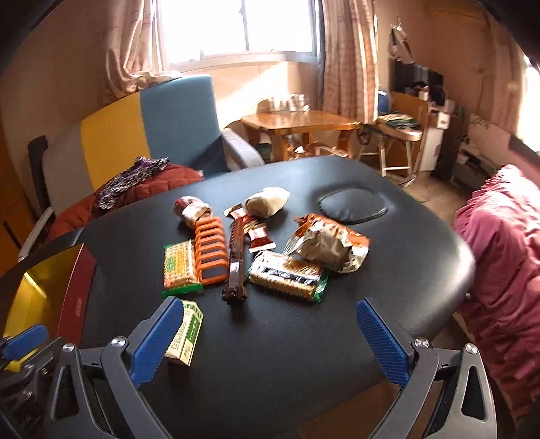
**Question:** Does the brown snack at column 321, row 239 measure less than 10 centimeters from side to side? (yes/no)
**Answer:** yes

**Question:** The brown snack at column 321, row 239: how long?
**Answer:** 11.0 centimeters

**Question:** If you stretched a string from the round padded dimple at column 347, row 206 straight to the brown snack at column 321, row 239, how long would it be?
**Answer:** 18.5 centimeters

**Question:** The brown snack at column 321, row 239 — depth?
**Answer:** 26.3 centimeters

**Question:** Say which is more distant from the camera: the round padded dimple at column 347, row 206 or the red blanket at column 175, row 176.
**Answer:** the red blanket

